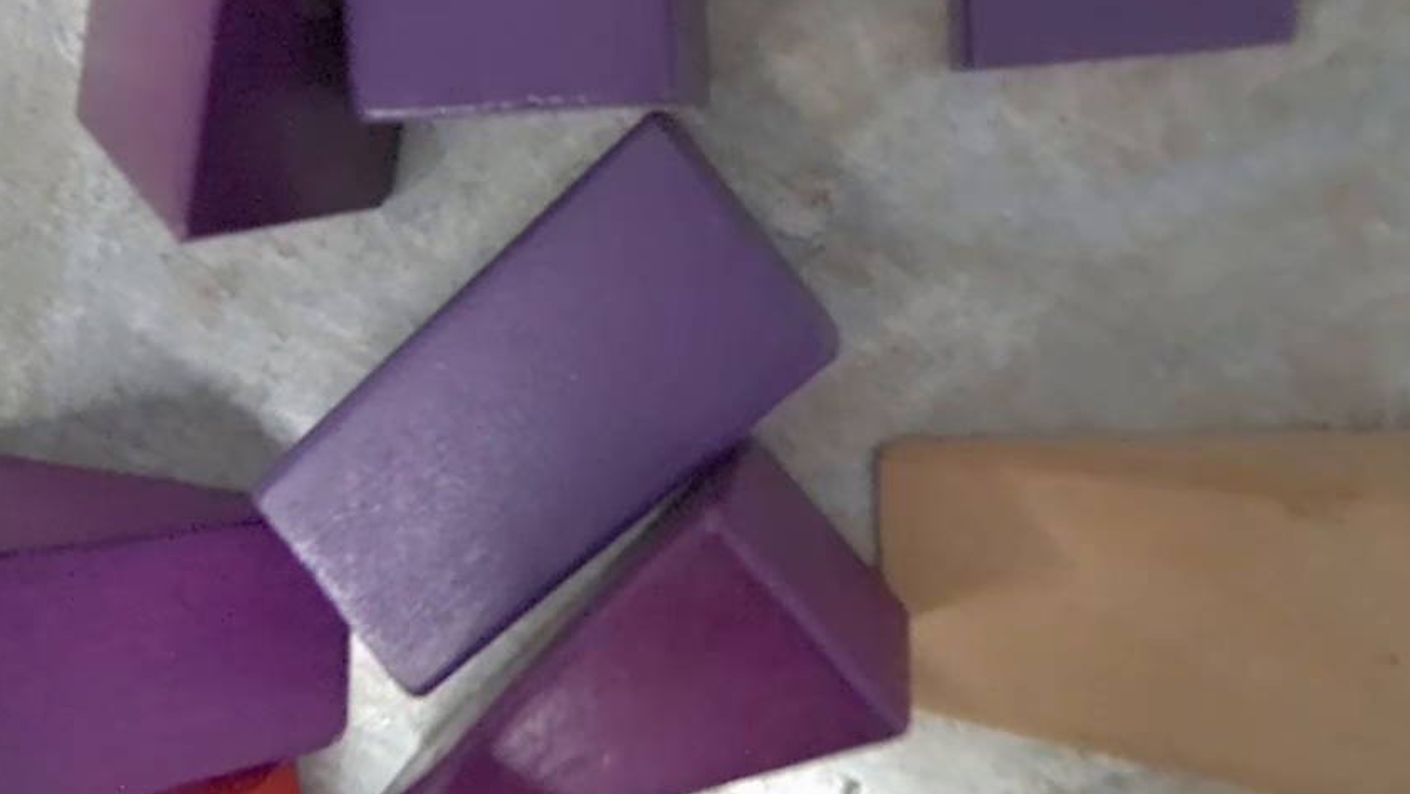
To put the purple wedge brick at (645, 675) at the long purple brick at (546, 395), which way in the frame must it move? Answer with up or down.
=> up
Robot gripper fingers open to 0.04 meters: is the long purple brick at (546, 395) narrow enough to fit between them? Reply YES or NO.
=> YES
